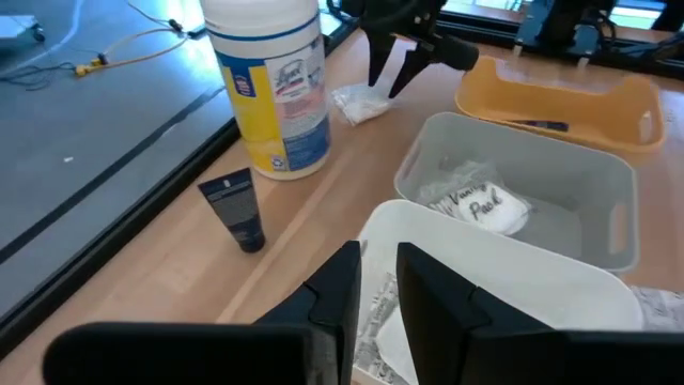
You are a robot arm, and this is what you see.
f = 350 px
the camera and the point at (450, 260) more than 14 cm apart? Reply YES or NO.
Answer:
YES
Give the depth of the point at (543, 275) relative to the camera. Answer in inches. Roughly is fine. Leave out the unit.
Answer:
11
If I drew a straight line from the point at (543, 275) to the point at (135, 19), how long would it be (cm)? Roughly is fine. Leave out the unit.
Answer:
362
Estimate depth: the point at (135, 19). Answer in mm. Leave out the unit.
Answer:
2904
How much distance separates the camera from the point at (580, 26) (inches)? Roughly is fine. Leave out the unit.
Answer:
24
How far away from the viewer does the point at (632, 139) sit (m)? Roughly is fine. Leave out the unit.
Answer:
0.37
